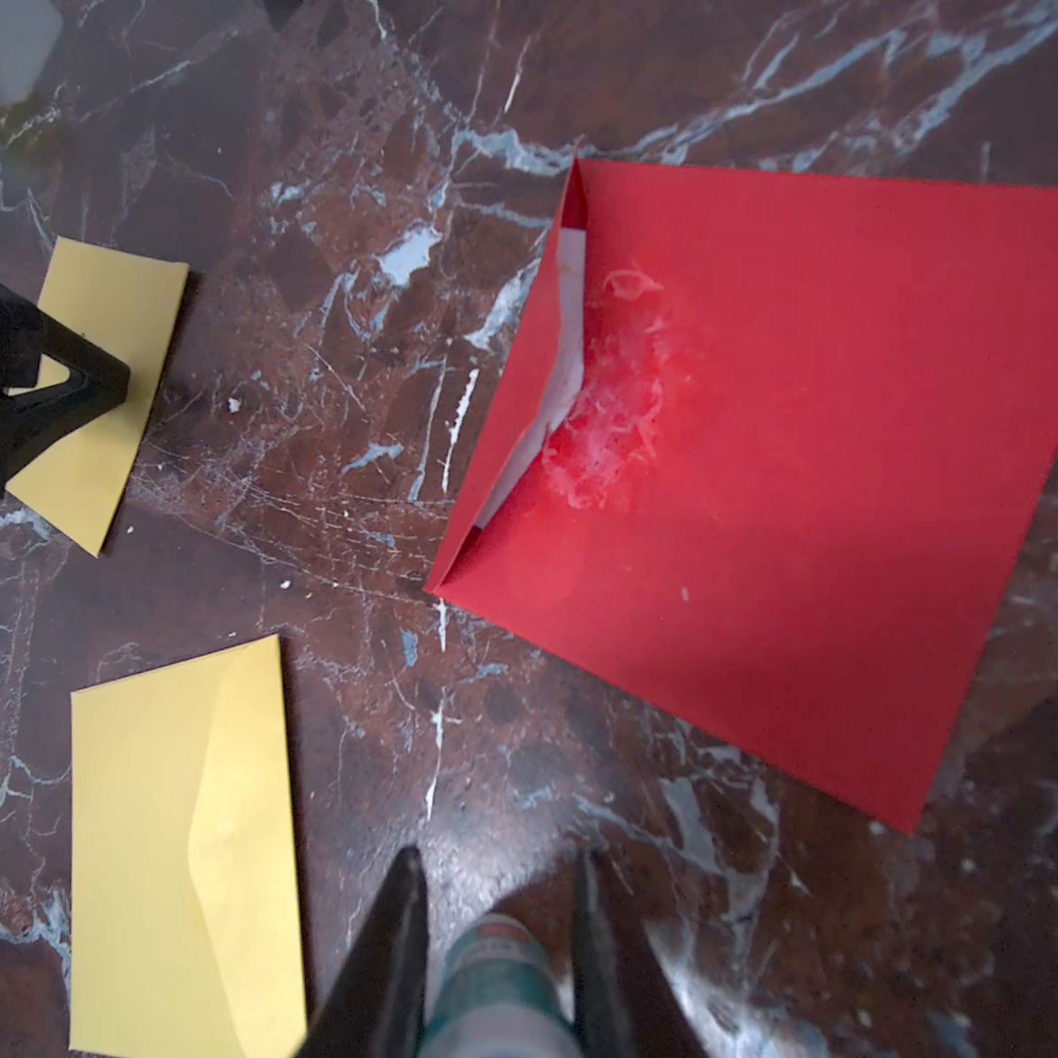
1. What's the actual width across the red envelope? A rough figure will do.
4 inches.
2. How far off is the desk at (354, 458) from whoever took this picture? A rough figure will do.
7 inches.
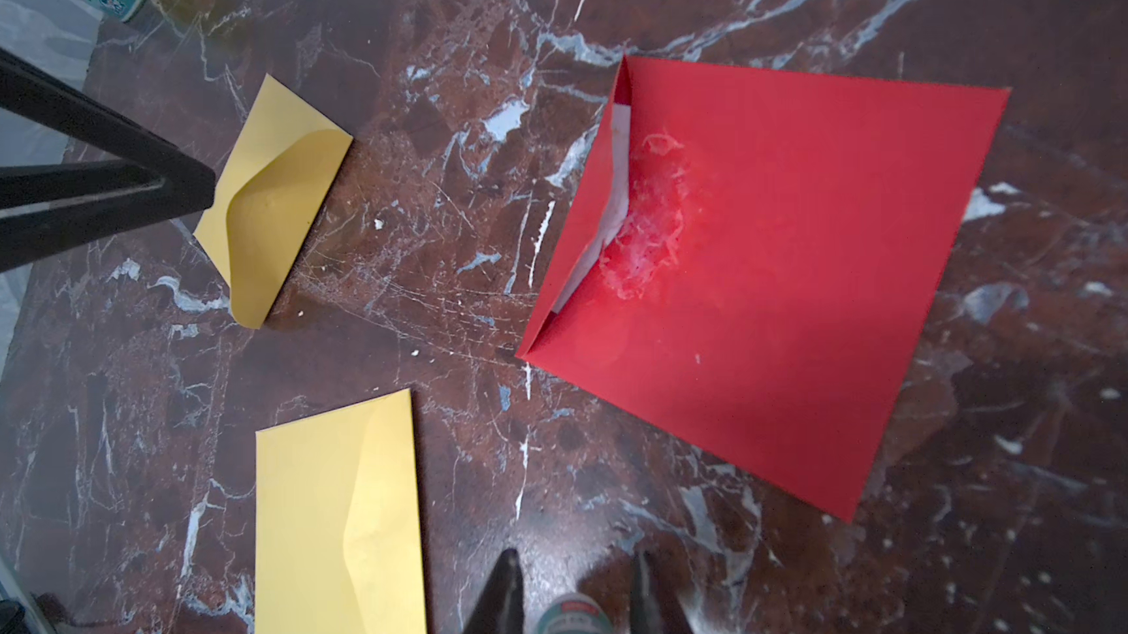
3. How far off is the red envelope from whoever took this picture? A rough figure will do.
5 inches.
